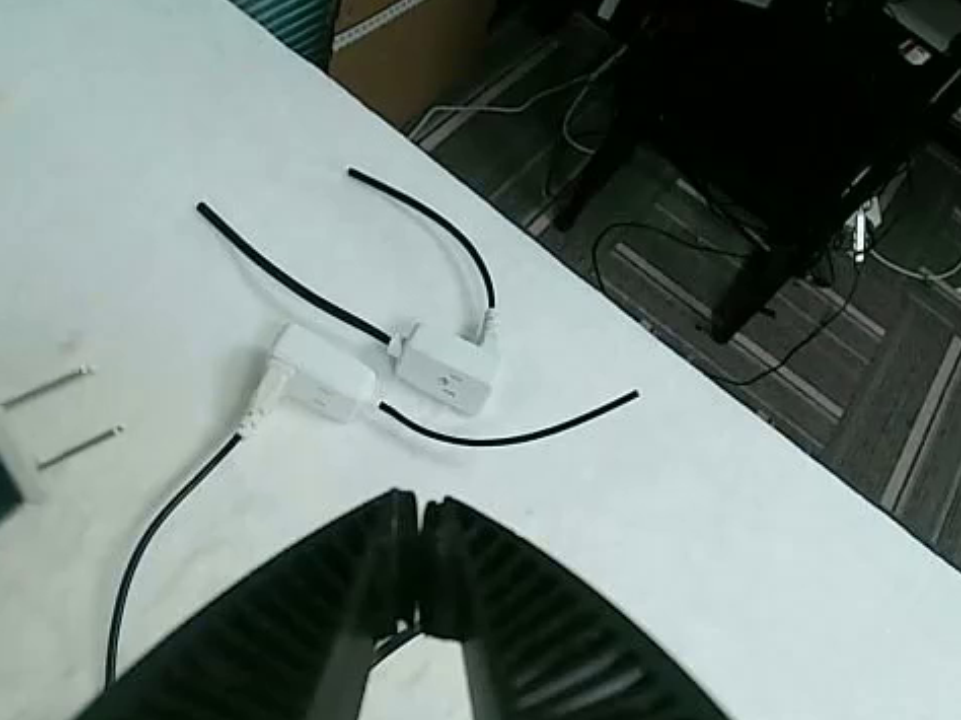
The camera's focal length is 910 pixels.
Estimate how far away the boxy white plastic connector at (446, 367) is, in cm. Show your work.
Actual size ≈ 5.0 cm
Endpoints: (399, 377), (496, 358)
Apparent size = sqrt((496 - 399)^2 + (377 - 358)^2) = 99 px
Depth = focal length * actual size / apparent size = 910 * 5.0 / 99 = 46.0 cm
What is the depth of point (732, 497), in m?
0.487
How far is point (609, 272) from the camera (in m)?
1.624
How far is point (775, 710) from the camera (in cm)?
43.4
